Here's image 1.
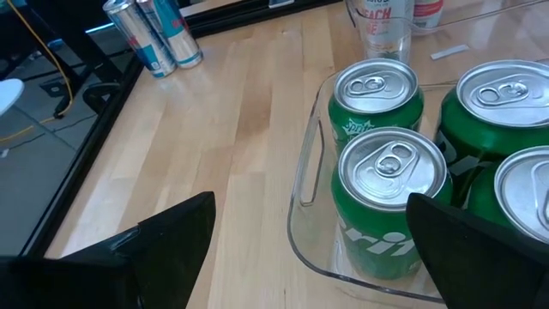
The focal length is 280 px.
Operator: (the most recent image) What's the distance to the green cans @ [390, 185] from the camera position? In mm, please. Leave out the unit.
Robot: 142
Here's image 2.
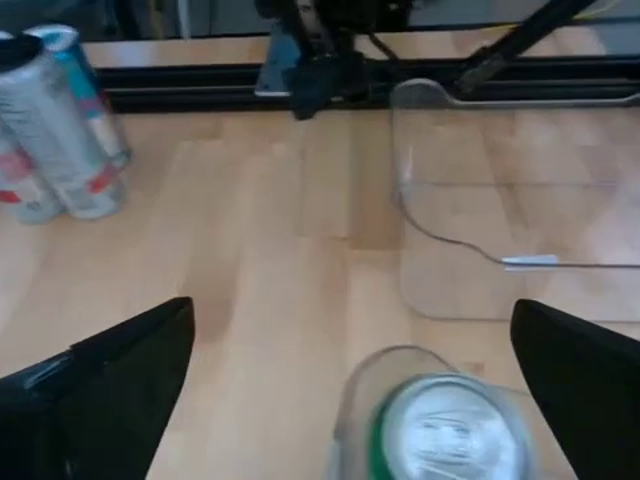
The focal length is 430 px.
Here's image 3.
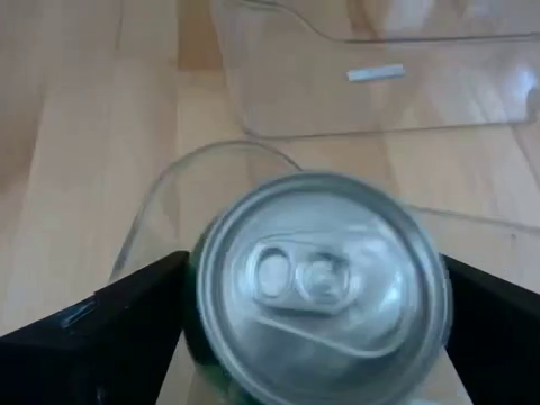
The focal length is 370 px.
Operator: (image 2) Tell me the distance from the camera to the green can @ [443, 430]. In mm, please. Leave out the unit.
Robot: 168
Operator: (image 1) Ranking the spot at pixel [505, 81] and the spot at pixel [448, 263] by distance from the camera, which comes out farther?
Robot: spot at pixel [505, 81]
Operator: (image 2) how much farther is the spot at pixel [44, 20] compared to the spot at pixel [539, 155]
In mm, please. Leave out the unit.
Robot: 2072
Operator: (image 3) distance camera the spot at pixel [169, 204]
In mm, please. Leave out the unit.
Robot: 220
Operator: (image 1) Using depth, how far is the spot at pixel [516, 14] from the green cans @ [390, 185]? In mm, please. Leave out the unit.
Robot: 404
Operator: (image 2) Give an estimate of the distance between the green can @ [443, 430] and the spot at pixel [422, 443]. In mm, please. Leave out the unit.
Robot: 10
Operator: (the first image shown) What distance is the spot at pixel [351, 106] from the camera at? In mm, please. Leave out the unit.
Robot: 186
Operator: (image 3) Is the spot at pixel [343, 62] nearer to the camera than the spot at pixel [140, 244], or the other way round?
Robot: spot at pixel [140, 244]
